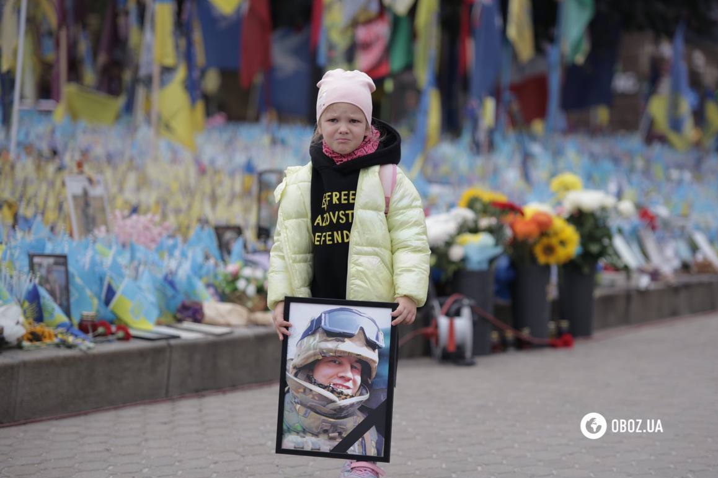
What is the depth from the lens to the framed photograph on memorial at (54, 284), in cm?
652.7
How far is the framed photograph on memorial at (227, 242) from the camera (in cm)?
872.7
